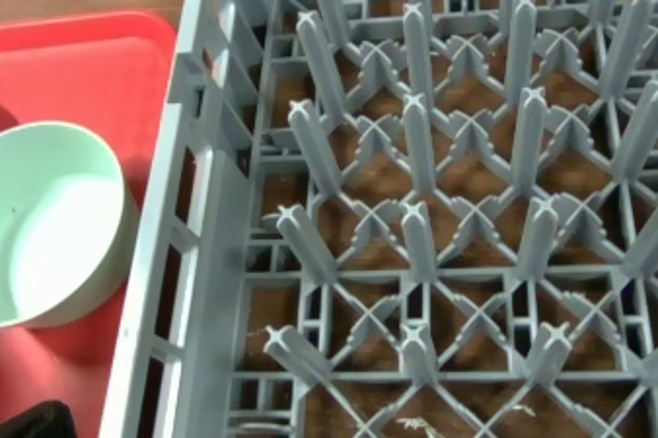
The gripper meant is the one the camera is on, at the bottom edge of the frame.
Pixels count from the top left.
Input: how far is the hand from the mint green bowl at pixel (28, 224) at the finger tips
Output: about 354 millimeters
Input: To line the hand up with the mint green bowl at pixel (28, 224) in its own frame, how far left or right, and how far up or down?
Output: 213 millimeters left, 98 millimeters down
